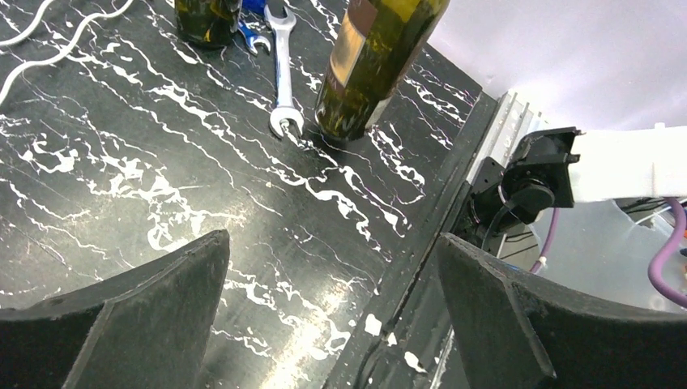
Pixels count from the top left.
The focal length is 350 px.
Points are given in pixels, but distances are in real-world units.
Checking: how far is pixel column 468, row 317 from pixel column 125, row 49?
approx 44.9 cm
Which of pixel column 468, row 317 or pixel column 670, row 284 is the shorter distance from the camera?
Pixel column 468, row 317 is in front.
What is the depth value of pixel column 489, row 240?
About 46.5 cm from the camera.
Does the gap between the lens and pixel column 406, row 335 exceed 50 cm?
nope
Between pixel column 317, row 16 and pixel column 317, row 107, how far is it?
Straight line: 22.9 cm.
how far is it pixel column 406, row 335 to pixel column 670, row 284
Just about 52.8 cm.
